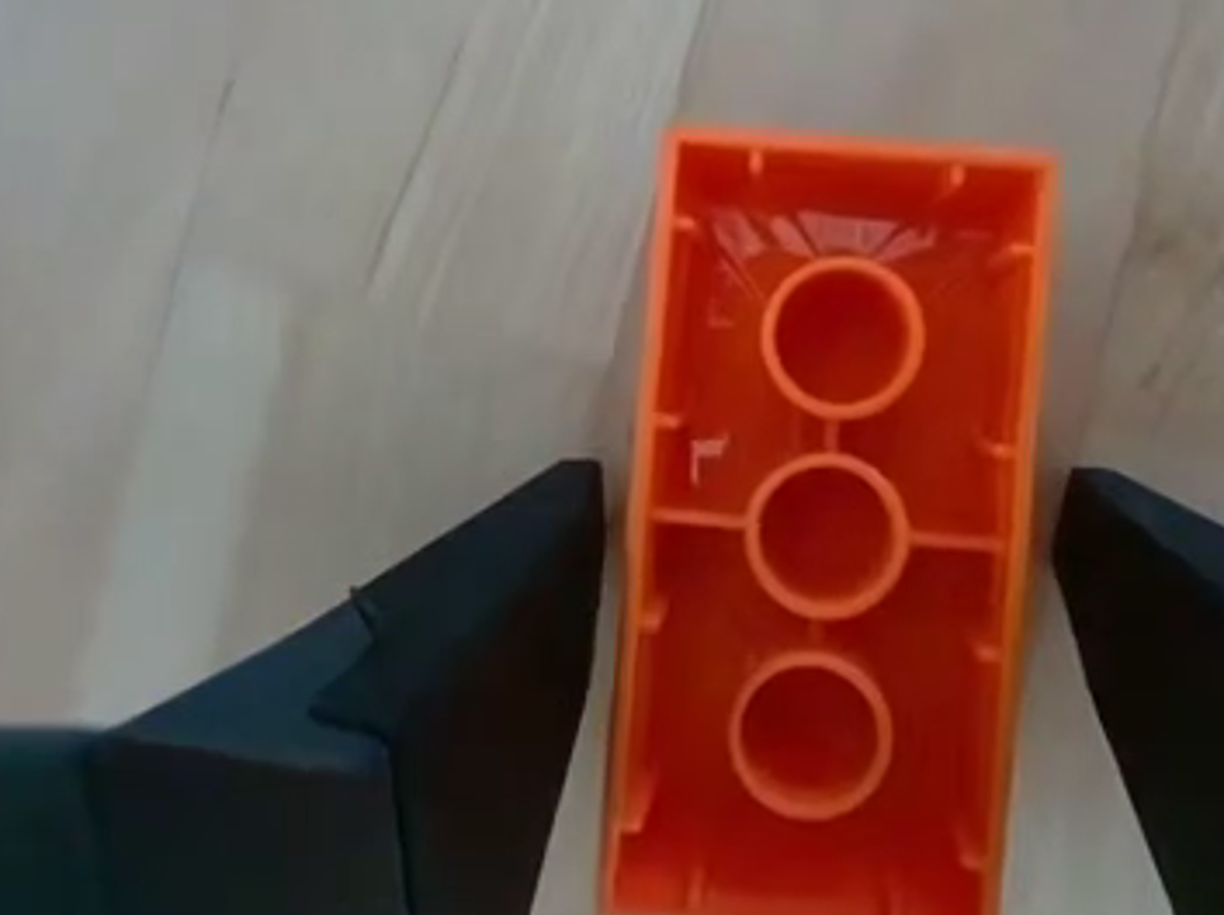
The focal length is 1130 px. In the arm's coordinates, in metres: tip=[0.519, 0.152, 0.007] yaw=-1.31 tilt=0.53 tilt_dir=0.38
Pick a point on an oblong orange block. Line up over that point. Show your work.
Oblong orange block: pixel (826, 580)
Spot straight below the gripper: (839, 522)
Gap right in the image ≈ -0.001 m
Gap up in the image ≈ -0.005 m
Image right, in the arm's axes = (cos(yaw), sin(yaw)) = (cos(-1.31), sin(-1.31)) = (0.258, -0.966)
Image up, in the arm's axes = (-sin(yaw), cos(yaw)) = (0.966, 0.258)
Move = gap right × image right + gap up × image up = -0.001 × (0.258, -0.966) + (-0.005) × (0.966, 0.258) = (-0.005, 0.000) m
Goal = tip + move = (0.519, 0.152) + (-0.005, 0.000) = (0.514, 0.152) m
Distance to move = √((-0.005)² + 0.000²) = 0.005 m
Lined up already (within 0.02 m)? 0.005 < 0.02, so yes
